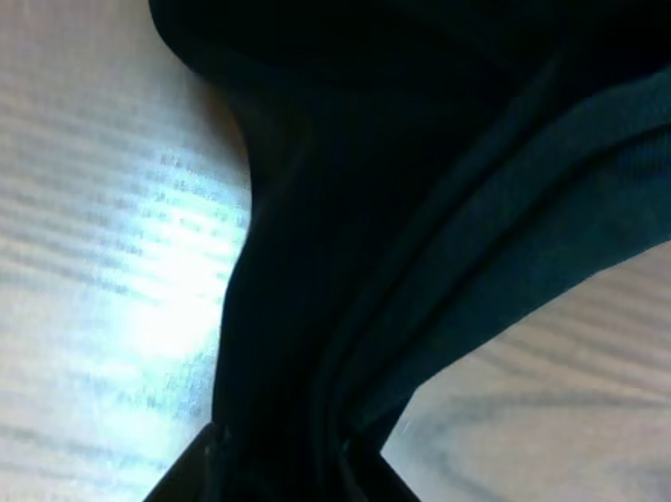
displacement to the black fabric at (x=497, y=141), fingertip origin, gripper axes
Tell me briefly.
Answer: Should be 3in to the right, 2in up and 3in forward.
